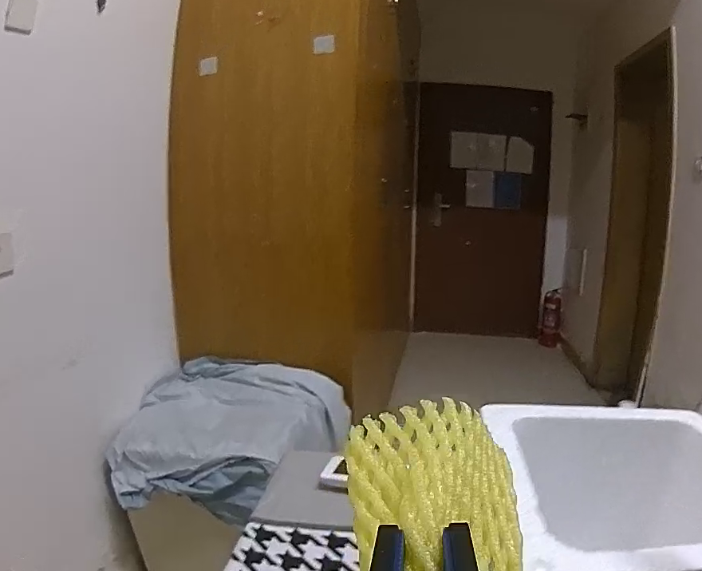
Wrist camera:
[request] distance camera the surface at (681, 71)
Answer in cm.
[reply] 166.6
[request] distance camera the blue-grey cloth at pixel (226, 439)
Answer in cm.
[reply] 111.2
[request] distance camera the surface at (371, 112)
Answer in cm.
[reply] 163.6
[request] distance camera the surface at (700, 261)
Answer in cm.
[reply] 155.4
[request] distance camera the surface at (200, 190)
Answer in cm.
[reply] 147.2
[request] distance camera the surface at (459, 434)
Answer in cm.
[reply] 14.4
